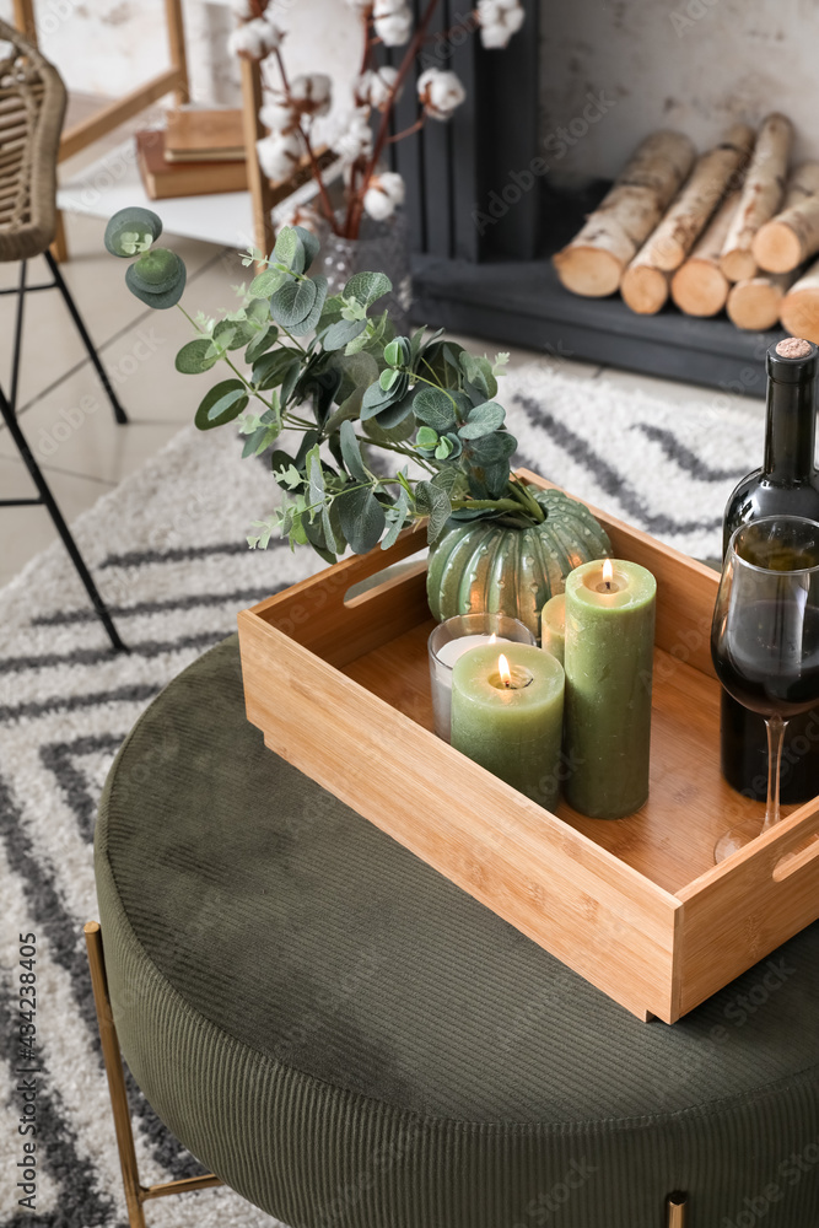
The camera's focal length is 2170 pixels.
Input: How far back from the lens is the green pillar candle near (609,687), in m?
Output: 1.27 m
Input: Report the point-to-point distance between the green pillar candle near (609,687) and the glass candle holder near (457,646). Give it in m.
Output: 0.12 m
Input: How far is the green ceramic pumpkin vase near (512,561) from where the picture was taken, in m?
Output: 1.39 m
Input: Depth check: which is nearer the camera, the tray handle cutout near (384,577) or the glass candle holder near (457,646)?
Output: The glass candle holder
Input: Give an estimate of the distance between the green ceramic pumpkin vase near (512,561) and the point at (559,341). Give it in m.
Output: 1.21 m
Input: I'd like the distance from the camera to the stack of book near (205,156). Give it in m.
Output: 2.76 m
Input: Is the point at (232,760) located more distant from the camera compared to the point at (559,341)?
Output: Nope
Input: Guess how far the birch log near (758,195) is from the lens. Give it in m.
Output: 2.46 m
